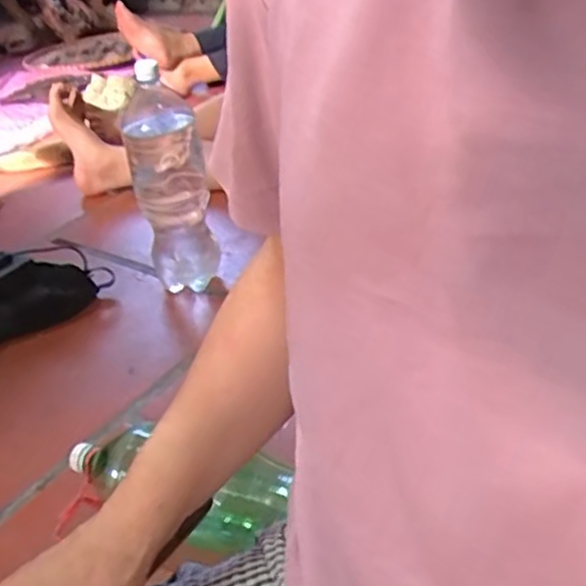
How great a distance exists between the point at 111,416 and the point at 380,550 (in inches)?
25.02

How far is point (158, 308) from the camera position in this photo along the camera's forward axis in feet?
3.40

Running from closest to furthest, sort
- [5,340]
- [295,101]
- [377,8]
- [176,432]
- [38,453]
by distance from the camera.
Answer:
[377,8] < [295,101] < [176,432] < [38,453] < [5,340]

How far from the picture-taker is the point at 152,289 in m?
1.08

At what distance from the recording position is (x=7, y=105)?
2.29 m

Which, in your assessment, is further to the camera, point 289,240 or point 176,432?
point 176,432

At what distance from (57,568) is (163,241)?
709 millimetres

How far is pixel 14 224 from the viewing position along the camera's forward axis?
4.589ft

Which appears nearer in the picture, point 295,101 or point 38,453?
point 295,101

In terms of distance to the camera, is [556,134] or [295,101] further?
[295,101]

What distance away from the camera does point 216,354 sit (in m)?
0.42

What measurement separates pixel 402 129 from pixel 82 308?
0.92 meters

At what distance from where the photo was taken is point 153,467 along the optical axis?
0.38 metres

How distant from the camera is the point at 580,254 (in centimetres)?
15.8

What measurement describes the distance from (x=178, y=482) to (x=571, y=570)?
26.5 centimetres

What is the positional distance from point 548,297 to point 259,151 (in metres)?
0.22

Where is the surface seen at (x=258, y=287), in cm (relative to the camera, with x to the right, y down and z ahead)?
(-2.2, -0.3, 42.8)

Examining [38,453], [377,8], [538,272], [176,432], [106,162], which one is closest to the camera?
[538,272]

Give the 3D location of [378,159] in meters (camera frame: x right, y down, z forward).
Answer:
(0.027, -0.042, 0.216)

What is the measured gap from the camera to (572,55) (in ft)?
0.55

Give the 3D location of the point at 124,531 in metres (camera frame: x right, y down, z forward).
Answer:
(-0.092, 0.130, 0.360)

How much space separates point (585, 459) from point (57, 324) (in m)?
0.98

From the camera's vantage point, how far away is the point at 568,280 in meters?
0.16
